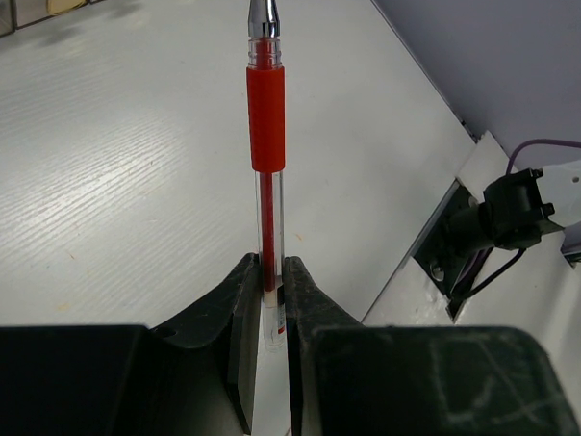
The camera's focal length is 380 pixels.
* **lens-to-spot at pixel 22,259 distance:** 28cm
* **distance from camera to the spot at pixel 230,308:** 9cm
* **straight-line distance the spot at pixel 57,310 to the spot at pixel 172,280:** 9cm
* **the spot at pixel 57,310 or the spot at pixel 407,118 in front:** The spot at pixel 57,310
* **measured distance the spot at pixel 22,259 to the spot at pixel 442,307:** 48cm
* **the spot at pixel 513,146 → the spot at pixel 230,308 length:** 79cm
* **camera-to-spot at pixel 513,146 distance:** 73cm
